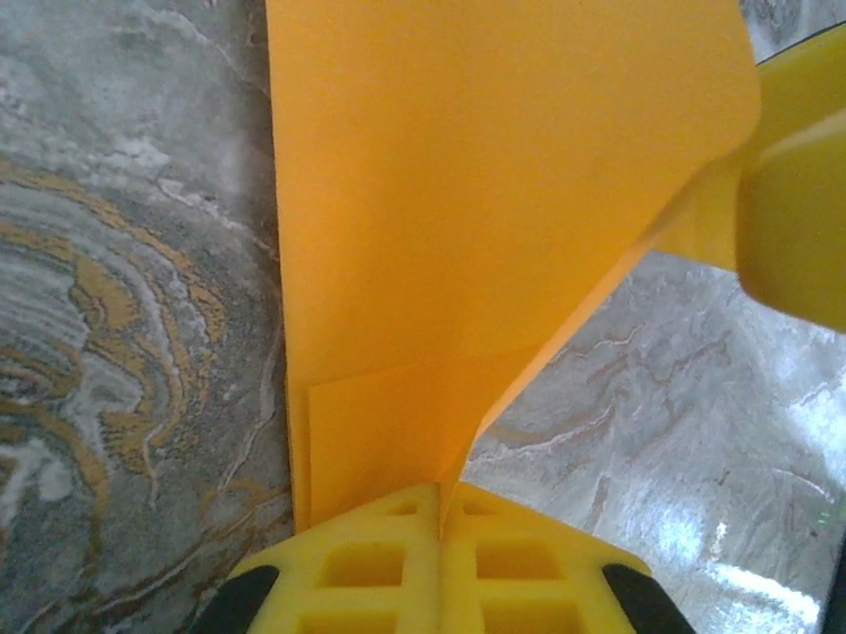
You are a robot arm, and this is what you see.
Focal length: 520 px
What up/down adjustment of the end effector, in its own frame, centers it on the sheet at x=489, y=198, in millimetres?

51 up

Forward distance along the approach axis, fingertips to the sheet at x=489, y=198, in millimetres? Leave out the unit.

23

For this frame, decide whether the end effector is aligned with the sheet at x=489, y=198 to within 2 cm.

no

